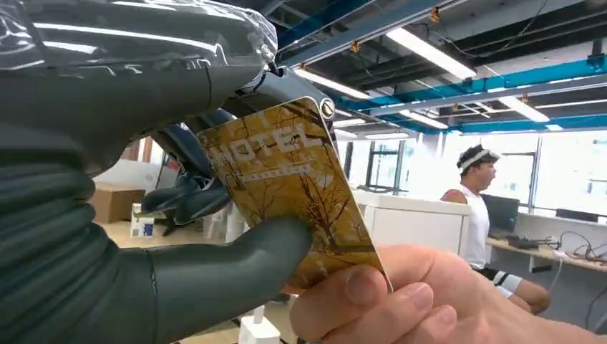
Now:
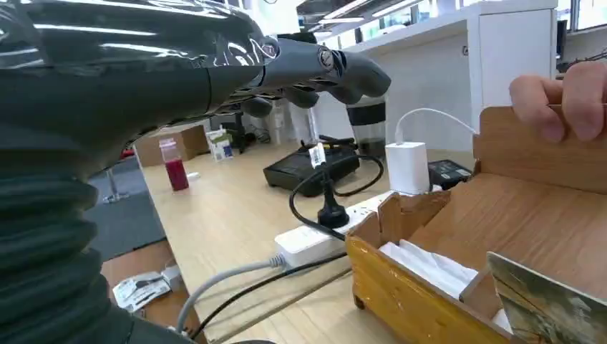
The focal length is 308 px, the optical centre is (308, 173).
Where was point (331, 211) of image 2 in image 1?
out of view
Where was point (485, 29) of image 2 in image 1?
[380, 223]
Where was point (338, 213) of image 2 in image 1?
out of view
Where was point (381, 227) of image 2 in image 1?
out of view
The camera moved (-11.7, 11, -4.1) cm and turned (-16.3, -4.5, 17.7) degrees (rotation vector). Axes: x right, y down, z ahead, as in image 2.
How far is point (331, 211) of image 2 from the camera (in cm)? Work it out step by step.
In image 1: out of view, so can't triangulate
Depth by eye ≈ 35.6 cm
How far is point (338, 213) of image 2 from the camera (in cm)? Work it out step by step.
In image 1: out of view, so can't triangulate
Depth by eye ≈ 35.4 cm
